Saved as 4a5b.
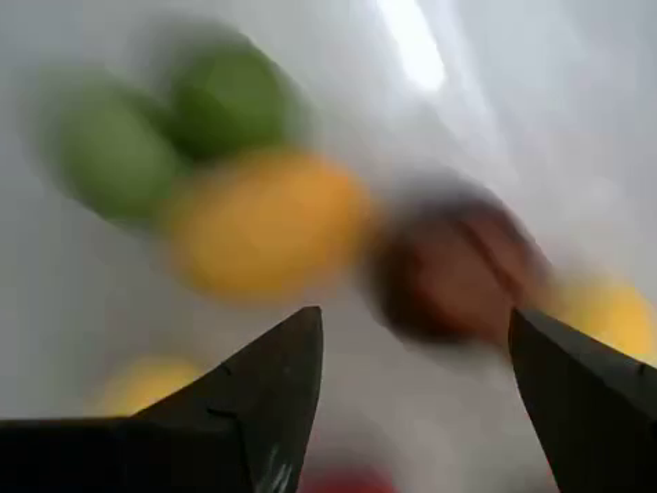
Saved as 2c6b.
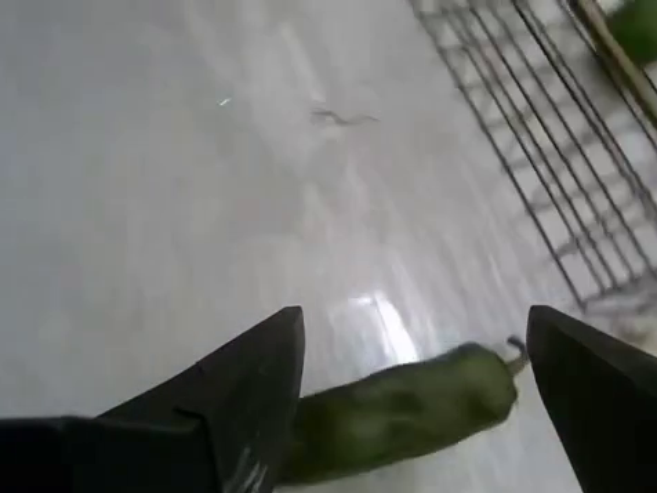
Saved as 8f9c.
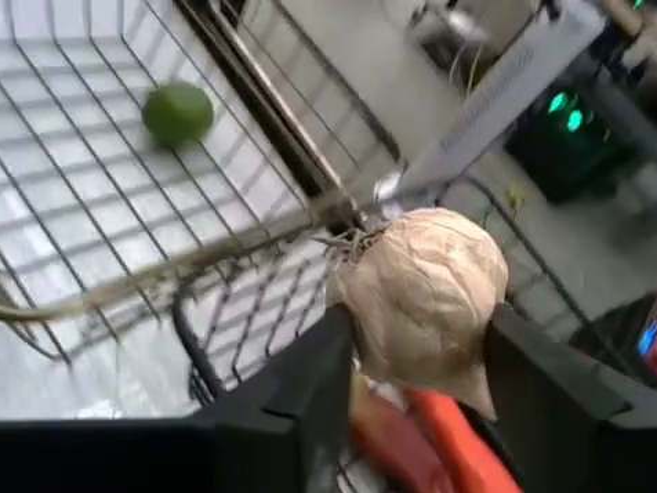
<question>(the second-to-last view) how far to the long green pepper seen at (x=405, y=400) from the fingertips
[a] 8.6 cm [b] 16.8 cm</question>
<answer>a</answer>
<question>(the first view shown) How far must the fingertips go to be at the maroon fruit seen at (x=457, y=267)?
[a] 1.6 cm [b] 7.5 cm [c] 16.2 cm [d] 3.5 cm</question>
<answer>b</answer>
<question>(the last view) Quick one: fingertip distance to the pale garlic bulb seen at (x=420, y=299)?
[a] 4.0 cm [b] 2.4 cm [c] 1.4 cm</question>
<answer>c</answer>
